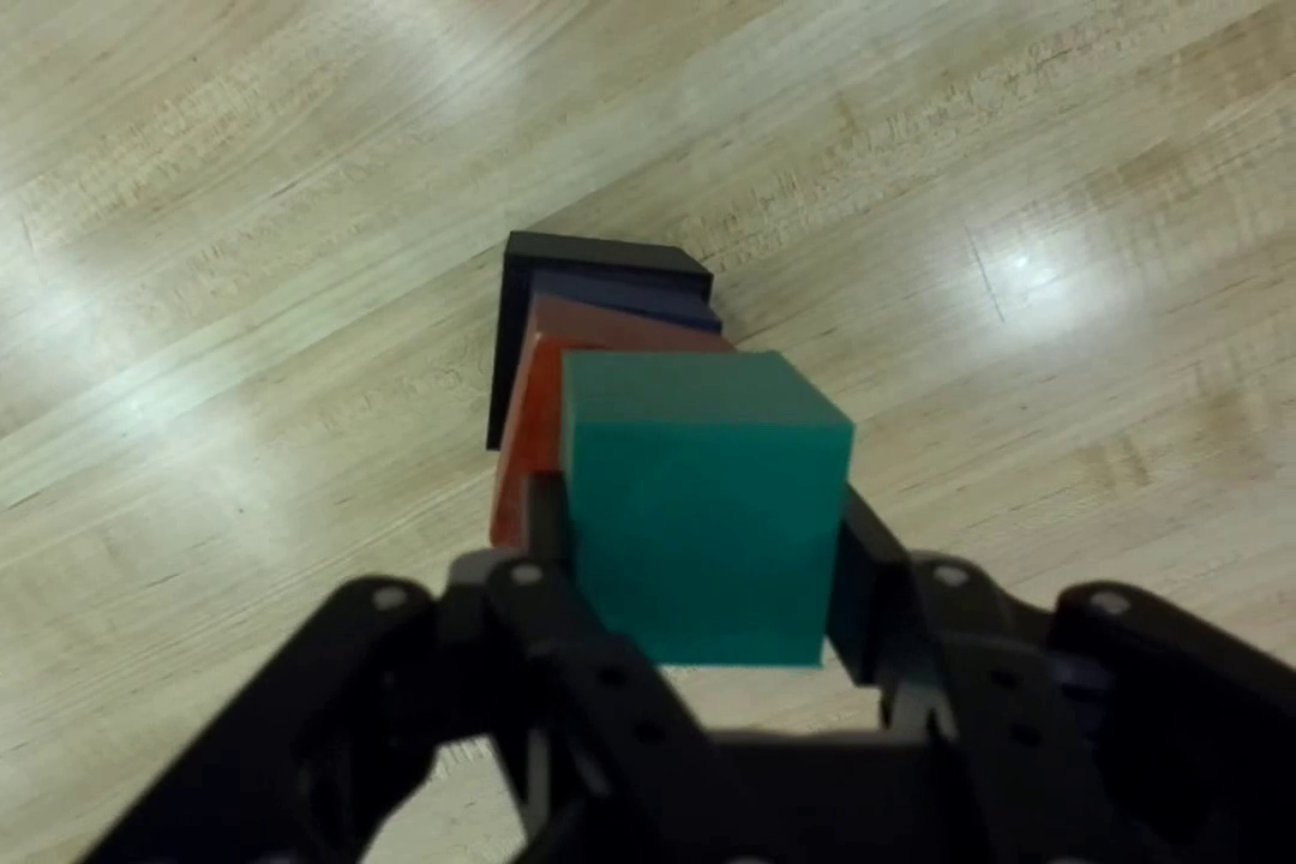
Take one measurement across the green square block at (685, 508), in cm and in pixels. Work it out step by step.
True size: about 4.4 cm
Opposite edges: (570, 507), (840, 510)
Size in pixels = sqrt((840 - 570)^2 + (510 - 507)^2) = 270 px
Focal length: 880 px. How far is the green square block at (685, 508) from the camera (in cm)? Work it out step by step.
Distance from the camera = focal length * true size / size in pixels = 880 * 4.4 / 270 = 14.3 cm
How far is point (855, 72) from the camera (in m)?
0.314
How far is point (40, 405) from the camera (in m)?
0.369
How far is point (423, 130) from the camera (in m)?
0.327
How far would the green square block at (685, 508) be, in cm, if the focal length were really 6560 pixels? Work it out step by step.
Distance from the camera = focal length * true size / size in pixels = 6560 * 4.4 / 270 = 106.9 cm
